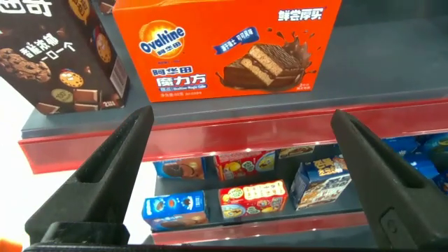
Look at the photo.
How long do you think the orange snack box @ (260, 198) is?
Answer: about 12.2 centimetres
